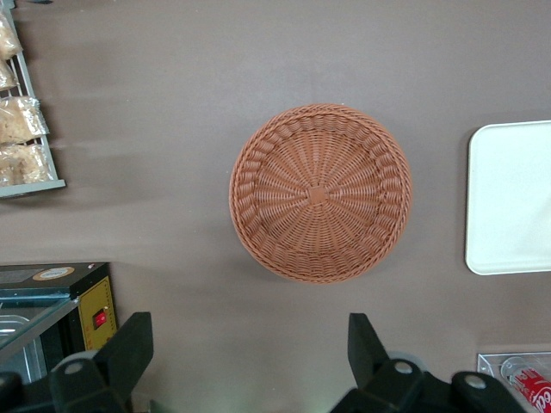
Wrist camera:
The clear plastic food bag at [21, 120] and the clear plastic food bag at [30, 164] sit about 2.8 in from each other.
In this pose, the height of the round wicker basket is 2.4 in.
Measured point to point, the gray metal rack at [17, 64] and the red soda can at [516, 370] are 40.8 in apart.
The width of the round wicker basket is 11.4 in.
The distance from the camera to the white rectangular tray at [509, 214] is 23.1 in.
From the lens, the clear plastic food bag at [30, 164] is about 21.7 in away.
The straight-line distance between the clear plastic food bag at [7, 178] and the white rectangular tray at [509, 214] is 33.7 in.
